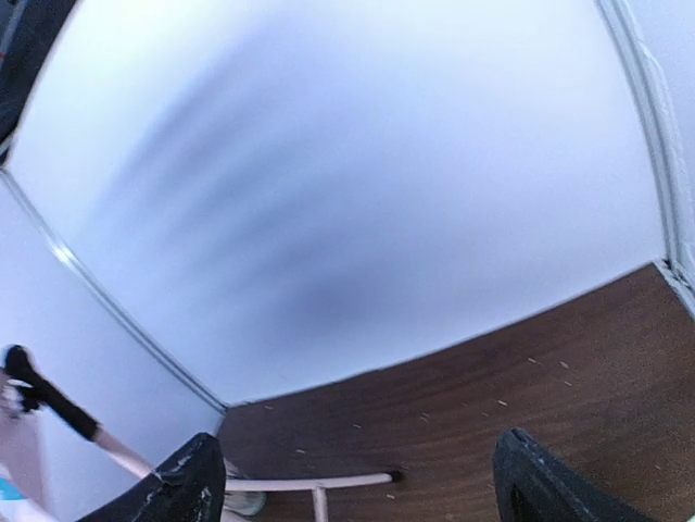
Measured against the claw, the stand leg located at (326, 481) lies left.
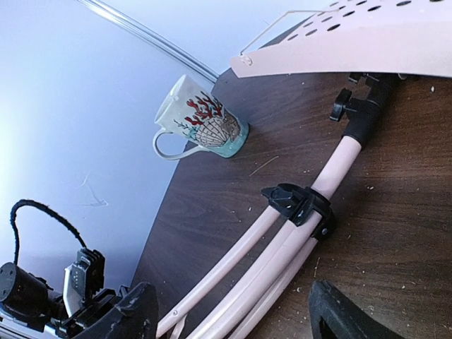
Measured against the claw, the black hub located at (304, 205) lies right.
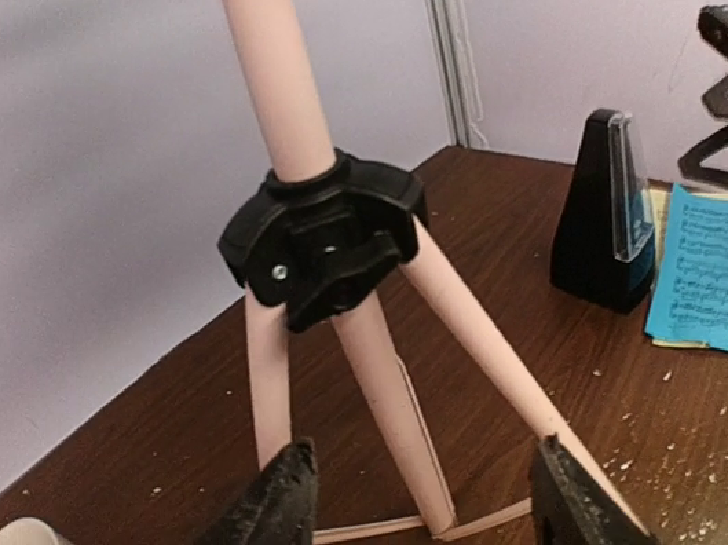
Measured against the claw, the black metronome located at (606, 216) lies right.
